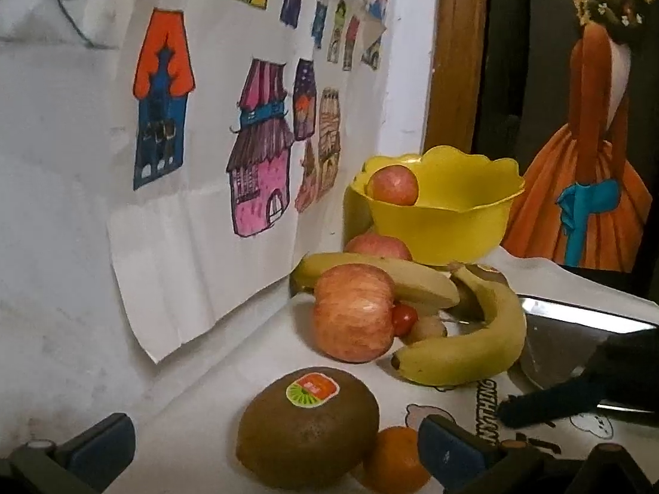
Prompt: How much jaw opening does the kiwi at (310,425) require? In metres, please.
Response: The breadth of the kiwi at (310,425) is about 0.061 metres.

